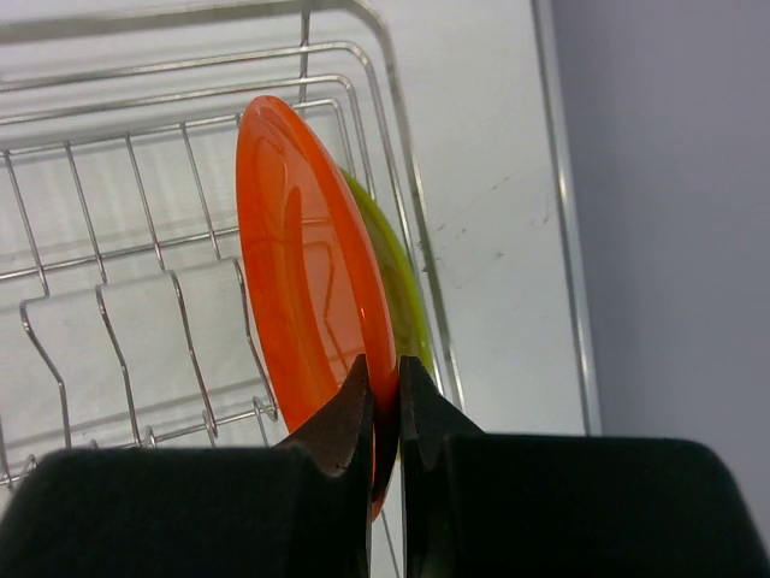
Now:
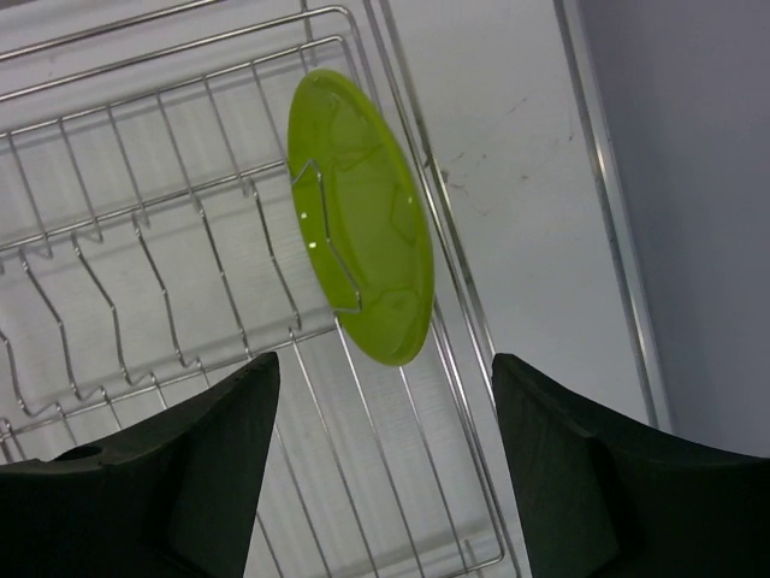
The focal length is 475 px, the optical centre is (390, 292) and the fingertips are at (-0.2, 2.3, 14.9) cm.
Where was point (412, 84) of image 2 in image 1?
[411, 154]
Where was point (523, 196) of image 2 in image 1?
[497, 273]
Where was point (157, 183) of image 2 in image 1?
[116, 227]
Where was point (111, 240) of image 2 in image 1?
[56, 286]
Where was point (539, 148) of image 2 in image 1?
[516, 227]
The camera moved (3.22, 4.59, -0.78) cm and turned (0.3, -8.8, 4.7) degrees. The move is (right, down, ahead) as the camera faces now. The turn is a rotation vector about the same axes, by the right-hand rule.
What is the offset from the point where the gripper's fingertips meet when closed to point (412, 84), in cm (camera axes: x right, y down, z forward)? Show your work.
In image 1: (411, 154)
Lens distortion: small
With the camera's turn undone = (411, 154) rotated by (-0.3, 8.8, -4.7) degrees = (473, 150)
Shift in y = 150 - 84 = 66 px
Pixels from centre = 150 - 292 = -142 px
Depth = (focal length * move down - pixels from centre * move ahead) / shift = (475 * 4.59 - (-142) * (-0.78)) / 66 = (2180.25 - 110.76) / 66 = 2069.49 / 66 = 31.4 cm
Right of the camera = (x - centre x) * depth / focal length = (412 - 390) * 31.4 / 475 = 1.5 cm
Down from the camera = (y - centre y) * depth / focal length = (84 - 292) * 31.4 / 475 = -13.7 cm
Offset = (right, down, depth) - fingertips = (1.5, -13.7, 31.4) - (-0.2, 2.3, 14.9) = (1.7, -16.0, 16.5) cm
Between the fingers? no
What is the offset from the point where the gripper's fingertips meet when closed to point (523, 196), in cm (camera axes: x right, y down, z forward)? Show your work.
In image 1: (497, 273)
Lens distortion: small
With the camera's turn undone = (497, 273) rotated by (-0.3, 8.8, -4.7) degrees = (575, 262)
Shift in y = 262 - 196 = 66 px
Pixels from centre = 262 - 292 = -30 px
Depth = (focal length * move down - pixels from centre * move ahead) / shift = (475 * 4.59 - (-30) * (-0.78)) / 66 = (2180.25 - 23.4) / 66 = 2156.85 / 66 = 32.7 cm
Right of the camera = (x - centre x) * depth / focal length = (523 - 390) * 32.7 / 475 = 9.2 cm
Down from the camera = (y - centre y) * depth / focal length = (196 - 292) * 32.7 / 475 = -6.6 cm
Offset = (right, down, depth) - fingertips = (9.2, -6.6, 32.7) - (-0.2, 2.3, 14.9) = (9.4, -8.9, 17.8) cm
Between the fingers? no
